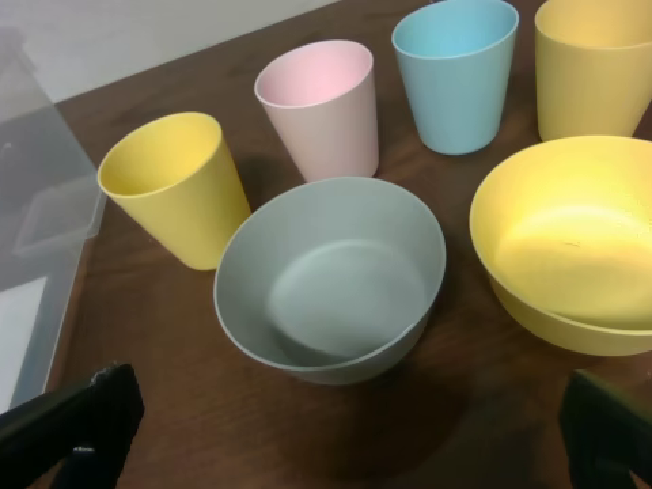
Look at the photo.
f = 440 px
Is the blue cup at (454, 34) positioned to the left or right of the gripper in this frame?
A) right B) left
A
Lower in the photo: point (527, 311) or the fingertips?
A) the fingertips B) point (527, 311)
A
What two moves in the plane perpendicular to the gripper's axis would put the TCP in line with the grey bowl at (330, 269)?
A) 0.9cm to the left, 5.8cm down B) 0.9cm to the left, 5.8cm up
A
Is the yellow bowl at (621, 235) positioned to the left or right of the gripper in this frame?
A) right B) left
A
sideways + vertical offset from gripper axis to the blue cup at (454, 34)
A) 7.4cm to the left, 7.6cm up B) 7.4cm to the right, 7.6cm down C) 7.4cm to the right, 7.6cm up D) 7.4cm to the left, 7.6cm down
C
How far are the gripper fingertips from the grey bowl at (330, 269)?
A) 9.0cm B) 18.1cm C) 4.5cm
B
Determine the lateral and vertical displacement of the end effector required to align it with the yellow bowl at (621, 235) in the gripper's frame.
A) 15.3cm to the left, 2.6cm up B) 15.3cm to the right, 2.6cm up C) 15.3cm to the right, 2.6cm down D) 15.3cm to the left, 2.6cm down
C
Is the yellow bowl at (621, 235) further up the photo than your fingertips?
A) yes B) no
A
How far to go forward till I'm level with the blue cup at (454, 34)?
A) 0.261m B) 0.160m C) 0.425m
A
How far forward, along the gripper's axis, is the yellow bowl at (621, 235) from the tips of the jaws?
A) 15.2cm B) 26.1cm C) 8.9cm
A
